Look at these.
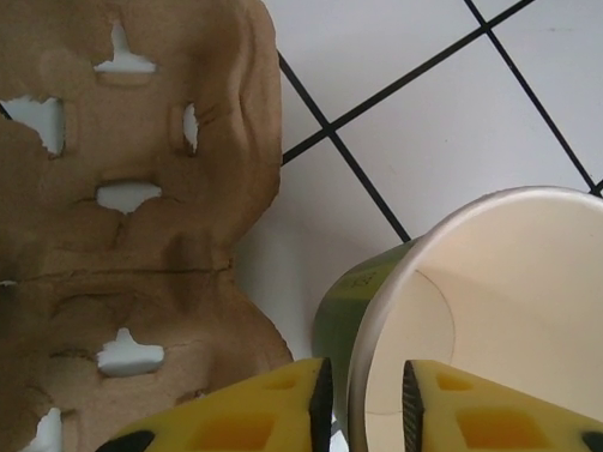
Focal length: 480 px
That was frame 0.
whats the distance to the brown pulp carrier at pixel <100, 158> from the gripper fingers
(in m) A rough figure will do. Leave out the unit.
0.14
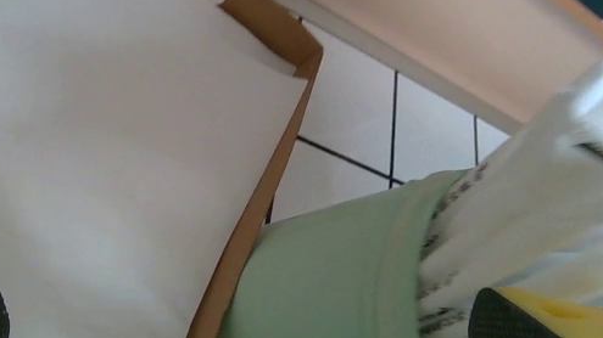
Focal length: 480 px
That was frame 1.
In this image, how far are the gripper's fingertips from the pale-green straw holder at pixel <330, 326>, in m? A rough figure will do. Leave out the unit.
0.07
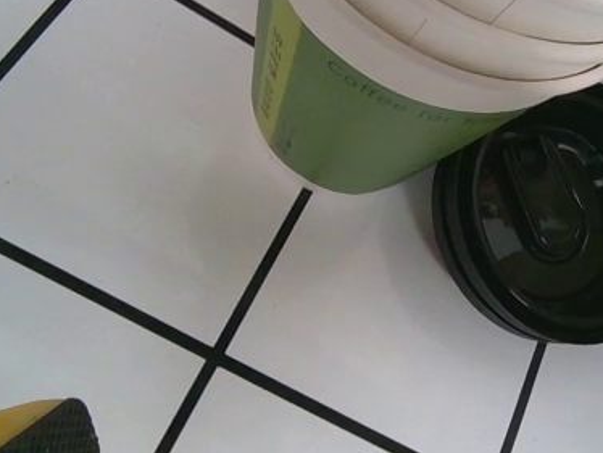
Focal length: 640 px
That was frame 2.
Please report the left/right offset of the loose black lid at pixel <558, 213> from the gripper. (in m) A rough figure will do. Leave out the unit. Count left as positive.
-0.06
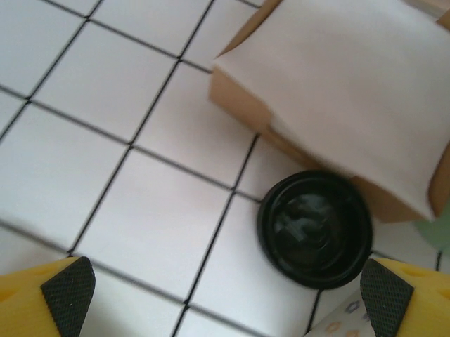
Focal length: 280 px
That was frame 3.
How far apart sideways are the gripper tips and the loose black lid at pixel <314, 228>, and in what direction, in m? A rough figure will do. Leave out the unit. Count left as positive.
-0.07
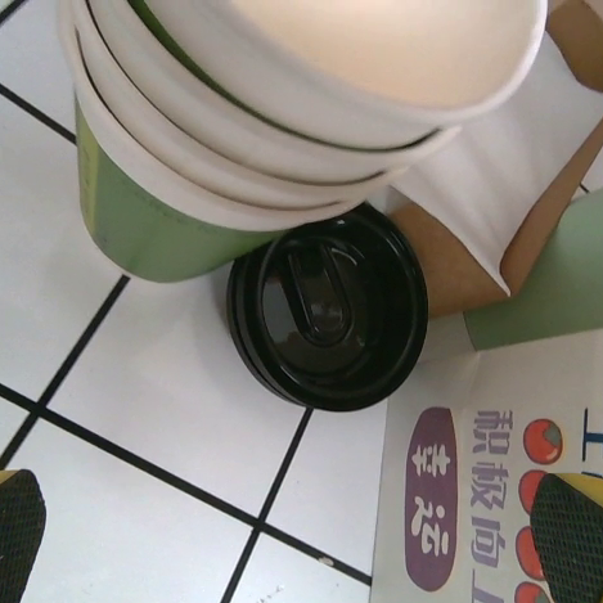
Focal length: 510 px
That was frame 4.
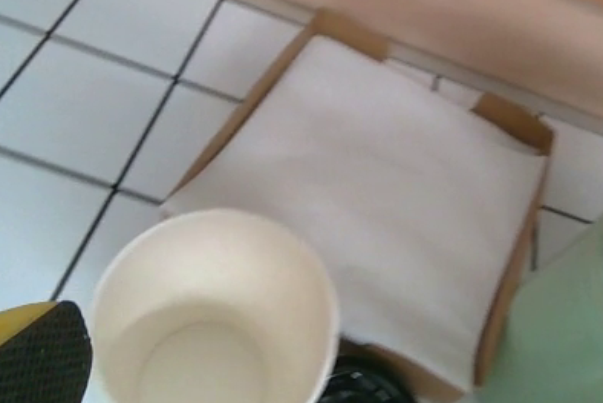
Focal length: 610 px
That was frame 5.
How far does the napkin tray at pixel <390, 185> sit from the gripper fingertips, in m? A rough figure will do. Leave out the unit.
0.32
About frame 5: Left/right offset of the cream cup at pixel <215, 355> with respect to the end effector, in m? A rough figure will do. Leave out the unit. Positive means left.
0.09
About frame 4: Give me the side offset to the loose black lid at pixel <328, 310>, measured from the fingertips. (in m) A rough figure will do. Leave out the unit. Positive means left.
-0.02
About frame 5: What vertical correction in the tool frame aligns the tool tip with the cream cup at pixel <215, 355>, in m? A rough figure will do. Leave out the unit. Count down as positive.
0.19
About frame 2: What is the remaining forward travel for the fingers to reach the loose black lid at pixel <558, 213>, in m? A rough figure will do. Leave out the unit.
0.13
